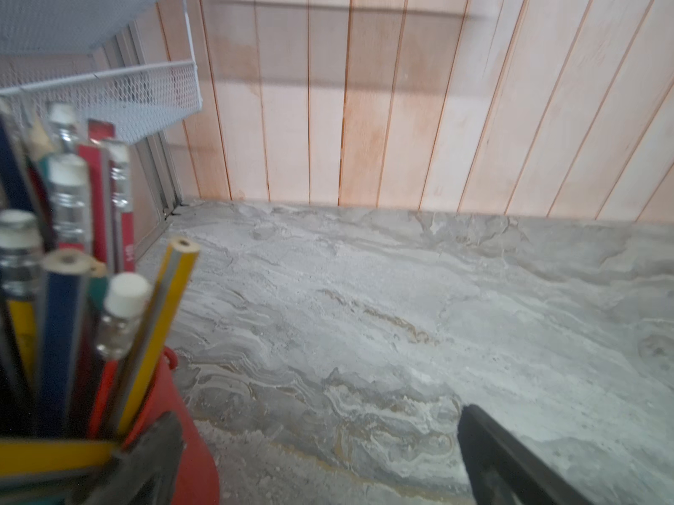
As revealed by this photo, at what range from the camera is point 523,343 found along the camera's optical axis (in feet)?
0.847

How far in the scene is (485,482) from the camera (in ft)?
0.271

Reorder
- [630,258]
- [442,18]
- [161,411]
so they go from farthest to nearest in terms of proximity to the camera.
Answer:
[630,258]
[442,18]
[161,411]

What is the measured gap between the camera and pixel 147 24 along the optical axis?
0.334 meters

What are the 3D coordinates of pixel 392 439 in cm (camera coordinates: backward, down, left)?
(-18.9, 11.8, -3.7)

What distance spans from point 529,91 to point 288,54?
31.9 cm

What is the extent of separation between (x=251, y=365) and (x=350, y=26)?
0.366m

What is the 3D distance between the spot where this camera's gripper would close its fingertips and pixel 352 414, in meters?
0.121

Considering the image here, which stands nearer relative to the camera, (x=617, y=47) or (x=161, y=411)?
(x=161, y=411)

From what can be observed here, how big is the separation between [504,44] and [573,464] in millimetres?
407

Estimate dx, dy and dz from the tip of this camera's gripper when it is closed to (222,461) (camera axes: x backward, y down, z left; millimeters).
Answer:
(-78, 71, 67)

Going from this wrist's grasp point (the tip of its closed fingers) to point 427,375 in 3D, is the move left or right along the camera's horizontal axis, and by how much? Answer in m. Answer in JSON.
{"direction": "right", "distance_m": 0.076}

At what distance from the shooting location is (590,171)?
448 millimetres

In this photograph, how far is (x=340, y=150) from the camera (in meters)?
0.414

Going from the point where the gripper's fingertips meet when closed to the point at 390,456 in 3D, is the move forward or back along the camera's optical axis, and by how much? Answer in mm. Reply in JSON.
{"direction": "forward", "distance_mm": 88}

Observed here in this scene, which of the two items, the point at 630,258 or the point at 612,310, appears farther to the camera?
the point at 630,258

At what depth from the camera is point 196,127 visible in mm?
392

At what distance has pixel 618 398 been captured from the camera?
0.224 metres

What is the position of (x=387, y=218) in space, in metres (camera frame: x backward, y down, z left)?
(-0.413, -0.045, -0.071)

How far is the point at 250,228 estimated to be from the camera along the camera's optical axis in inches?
14.79

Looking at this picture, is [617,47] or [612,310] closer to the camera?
[612,310]

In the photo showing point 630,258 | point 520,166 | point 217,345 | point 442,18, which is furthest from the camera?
point 520,166

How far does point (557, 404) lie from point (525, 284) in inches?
5.19

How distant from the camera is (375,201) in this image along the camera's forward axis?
456 mm

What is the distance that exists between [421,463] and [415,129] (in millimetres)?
368

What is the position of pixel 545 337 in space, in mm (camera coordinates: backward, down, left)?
(-265, 72, -187)

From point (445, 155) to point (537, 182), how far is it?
0.154 m
